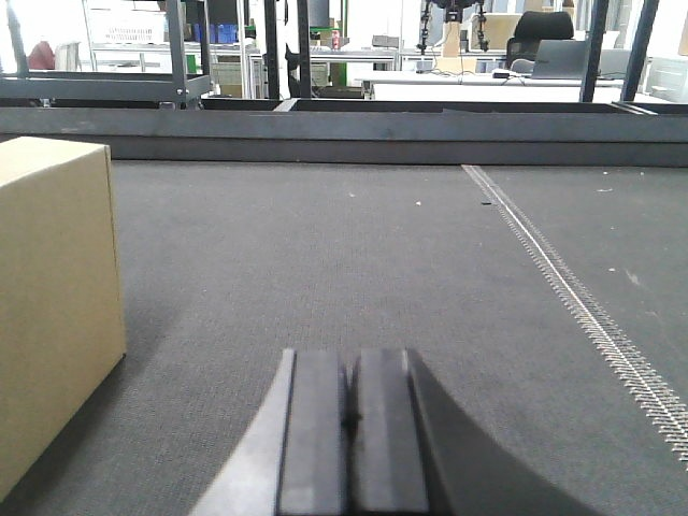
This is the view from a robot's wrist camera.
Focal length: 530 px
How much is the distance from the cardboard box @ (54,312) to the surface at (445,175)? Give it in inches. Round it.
approximately 26in
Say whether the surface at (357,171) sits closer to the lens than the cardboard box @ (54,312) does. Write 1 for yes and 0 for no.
0
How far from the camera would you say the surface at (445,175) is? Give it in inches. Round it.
approximately 33in
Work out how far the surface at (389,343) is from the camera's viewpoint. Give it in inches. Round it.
approximately 16in
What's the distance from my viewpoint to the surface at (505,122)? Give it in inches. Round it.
approximately 35in
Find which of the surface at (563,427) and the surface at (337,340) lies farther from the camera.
the surface at (337,340)
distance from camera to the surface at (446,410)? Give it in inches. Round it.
approximately 4in
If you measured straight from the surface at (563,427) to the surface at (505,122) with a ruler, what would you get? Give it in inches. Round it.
approximately 26in
